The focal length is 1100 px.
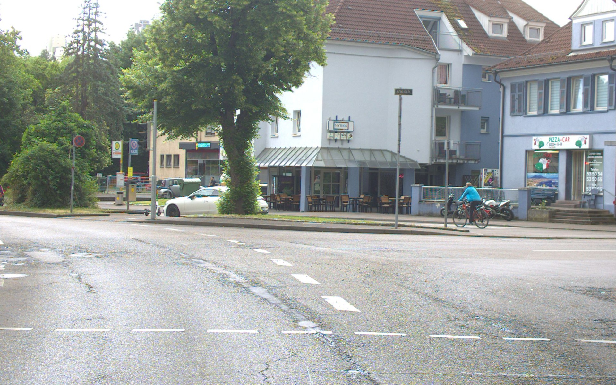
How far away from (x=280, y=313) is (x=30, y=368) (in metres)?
3.97

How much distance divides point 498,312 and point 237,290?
343 centimetres

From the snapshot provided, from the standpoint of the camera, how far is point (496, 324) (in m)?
11.8

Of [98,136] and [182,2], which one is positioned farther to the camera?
[98,136]

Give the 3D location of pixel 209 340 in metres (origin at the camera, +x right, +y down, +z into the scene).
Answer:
(-0.88, 1.36, 9.96)

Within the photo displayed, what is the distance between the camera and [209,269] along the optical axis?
1736cm

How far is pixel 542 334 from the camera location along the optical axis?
1109cm

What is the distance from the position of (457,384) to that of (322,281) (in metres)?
7.95

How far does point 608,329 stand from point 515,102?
43.8 meters

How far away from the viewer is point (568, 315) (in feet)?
42.6

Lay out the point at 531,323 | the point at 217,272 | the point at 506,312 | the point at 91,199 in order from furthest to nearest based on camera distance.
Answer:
the point at 91,199 → the point at 217,272 → the point at 506,312 → the point at 531,323

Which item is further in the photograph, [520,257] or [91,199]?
[91,199]

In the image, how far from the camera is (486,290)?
50.8 feet

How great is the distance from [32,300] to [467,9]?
52.8 meters

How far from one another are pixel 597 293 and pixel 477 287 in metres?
1.72

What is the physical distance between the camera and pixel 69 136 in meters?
44.2

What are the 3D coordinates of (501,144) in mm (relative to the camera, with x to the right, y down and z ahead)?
(10914, -2442, 61425)

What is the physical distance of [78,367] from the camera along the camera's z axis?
857 centimetres

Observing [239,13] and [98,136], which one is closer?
[239,13]

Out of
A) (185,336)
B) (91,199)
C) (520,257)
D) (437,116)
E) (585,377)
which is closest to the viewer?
(585,377)

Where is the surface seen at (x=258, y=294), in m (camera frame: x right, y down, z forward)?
(-0.60, 1.33, 13.95)

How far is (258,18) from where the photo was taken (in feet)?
112

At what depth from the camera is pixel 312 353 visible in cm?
934
